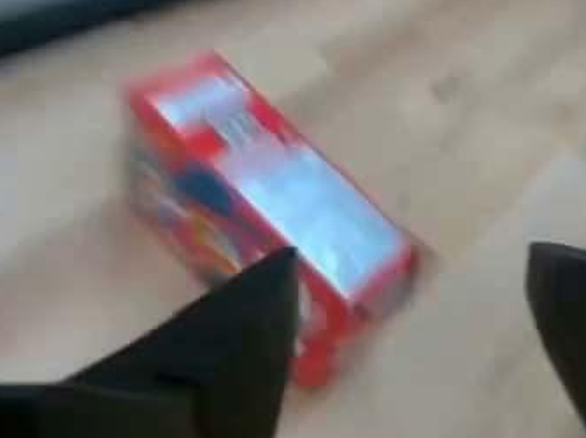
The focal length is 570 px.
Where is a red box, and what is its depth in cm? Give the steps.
Position in the image: (239, 191)
Edge pixels: (130, 88), (367, 325)
Size in pixels = sqrt((367 - 130)^2 + (325 - 88)^2) = 335 px
Real size: about 12.7 cm
Depth = focal length * real size / size in pixels = 570 * 12.7 / 335 = 21.6 cm
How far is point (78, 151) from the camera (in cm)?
27.7
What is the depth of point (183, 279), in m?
0.25
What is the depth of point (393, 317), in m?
0.28
